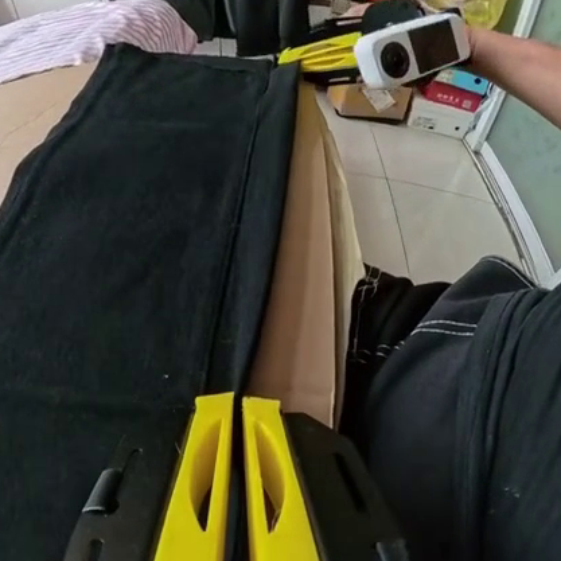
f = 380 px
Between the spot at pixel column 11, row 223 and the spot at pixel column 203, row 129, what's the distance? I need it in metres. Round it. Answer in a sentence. A string stretched from the spot at pixel column 11, row 223 to the spot at pixel column 203, row 129 would measure 0.23 m.
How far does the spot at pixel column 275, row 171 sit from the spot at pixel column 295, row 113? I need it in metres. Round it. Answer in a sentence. In the real scene, the spot at pixel column 295, row 113 and the spot at pixel column 275, row 171 are separated by 0.13 m, point to point.
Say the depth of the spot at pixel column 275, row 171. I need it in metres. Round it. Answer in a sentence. The spot at pixel column 275, row 171 appears at a camera distance of 0.37 m.
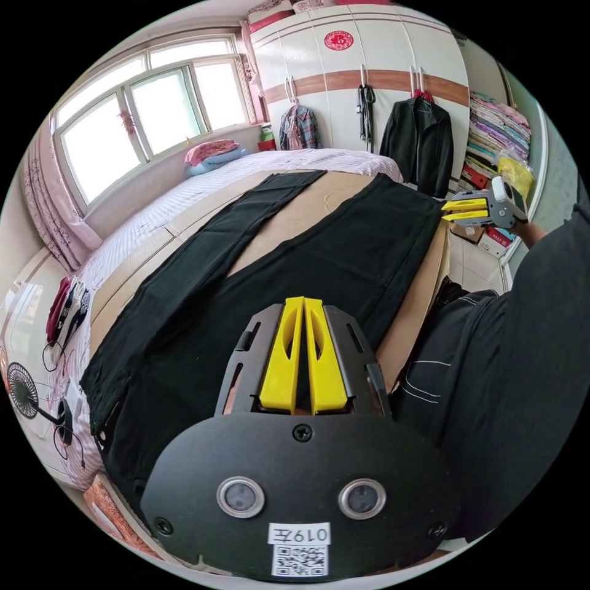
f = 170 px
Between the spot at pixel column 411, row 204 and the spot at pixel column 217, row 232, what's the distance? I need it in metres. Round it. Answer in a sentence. A string stretched from the spot at pixel column 411, row 204 to the spot at pixel column 217, row 232 would measure 0.70 m.
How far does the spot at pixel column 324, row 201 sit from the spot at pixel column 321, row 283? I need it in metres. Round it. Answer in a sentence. In the real scene, the spot at pixel column 321, row 283 and the spot at pixel column 324, row 201 are separated by 0.39 m, point to point.
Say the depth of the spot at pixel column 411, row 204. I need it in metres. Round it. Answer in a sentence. The spot at pixel column 411, row 204 appears at a camera distance of 0.48 m.
